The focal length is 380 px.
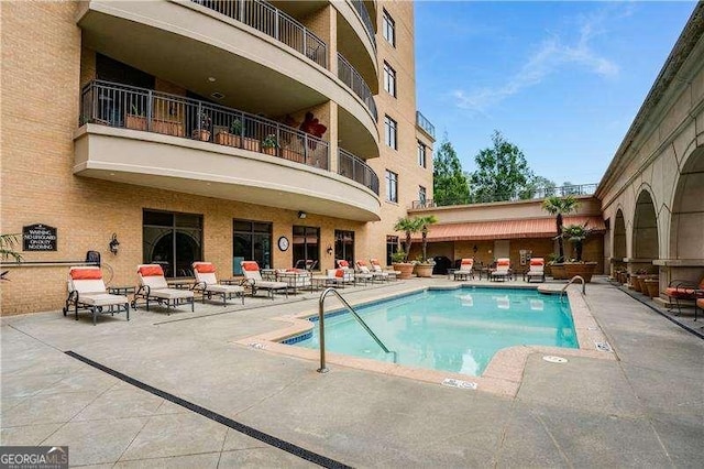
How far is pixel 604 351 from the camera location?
5.62m

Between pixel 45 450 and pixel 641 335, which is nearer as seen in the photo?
pixel 45 450

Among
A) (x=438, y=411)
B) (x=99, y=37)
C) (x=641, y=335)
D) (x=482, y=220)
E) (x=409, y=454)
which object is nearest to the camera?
(x=409, y=454)

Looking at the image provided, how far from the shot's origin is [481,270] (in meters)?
23.4

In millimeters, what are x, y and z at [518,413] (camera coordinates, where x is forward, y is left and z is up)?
(3473, -1530, -1641)

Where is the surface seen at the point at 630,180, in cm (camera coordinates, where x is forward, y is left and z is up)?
(1420, -1046, 204)

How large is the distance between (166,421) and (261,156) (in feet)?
30.5

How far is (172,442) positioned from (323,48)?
14664 millimetres

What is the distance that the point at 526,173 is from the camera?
50.3 meters

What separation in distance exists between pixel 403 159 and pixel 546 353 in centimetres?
2361

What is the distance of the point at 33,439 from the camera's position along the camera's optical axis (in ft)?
10.2

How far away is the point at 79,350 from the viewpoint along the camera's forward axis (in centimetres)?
586

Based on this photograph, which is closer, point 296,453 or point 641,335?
point 296,453

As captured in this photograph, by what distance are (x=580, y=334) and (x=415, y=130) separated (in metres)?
25.4

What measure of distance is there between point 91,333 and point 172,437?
530cm

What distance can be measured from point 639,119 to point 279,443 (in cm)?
1321

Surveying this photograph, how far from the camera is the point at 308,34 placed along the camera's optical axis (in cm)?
1485

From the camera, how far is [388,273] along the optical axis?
21.3 metres

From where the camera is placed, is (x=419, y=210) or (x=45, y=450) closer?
(x=45, y=450)

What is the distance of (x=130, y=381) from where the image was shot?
4445 millimetres

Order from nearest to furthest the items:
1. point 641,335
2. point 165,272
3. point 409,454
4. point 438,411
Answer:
1. point 409,454
2. point 438,411
3. point 641,335
4. point 165,272

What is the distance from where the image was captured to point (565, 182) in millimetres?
70812

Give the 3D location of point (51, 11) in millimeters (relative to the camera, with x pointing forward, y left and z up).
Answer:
(9680, 7698, 5700)
